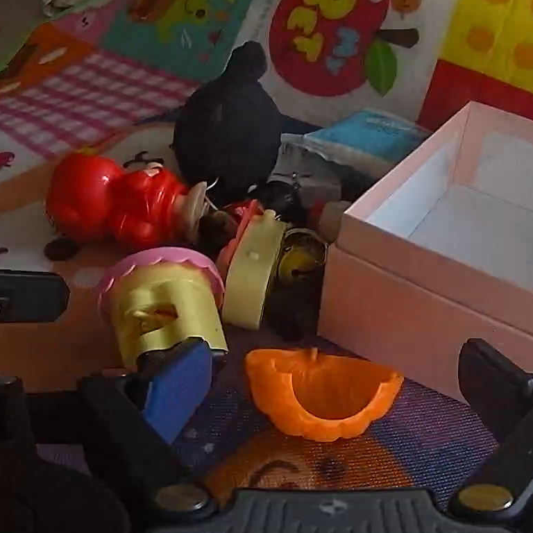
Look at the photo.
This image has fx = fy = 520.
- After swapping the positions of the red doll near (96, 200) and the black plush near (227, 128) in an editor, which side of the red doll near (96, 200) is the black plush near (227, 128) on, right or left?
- left
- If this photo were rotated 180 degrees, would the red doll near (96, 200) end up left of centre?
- no
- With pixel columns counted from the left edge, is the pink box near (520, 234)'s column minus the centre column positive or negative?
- positive
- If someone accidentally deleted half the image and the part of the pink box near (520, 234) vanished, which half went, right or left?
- right
